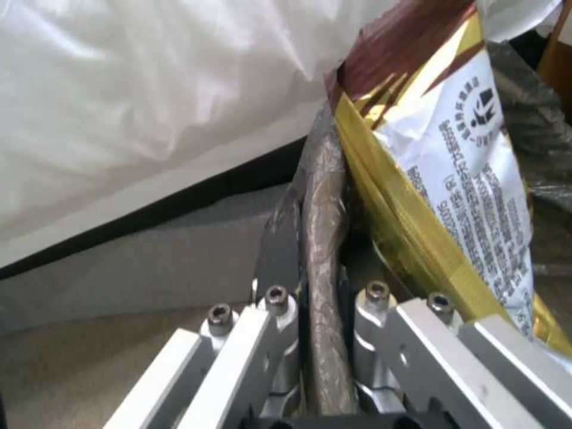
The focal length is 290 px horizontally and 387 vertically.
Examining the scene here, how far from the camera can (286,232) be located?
12.7 cm

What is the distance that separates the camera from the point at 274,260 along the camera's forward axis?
0.387 ft
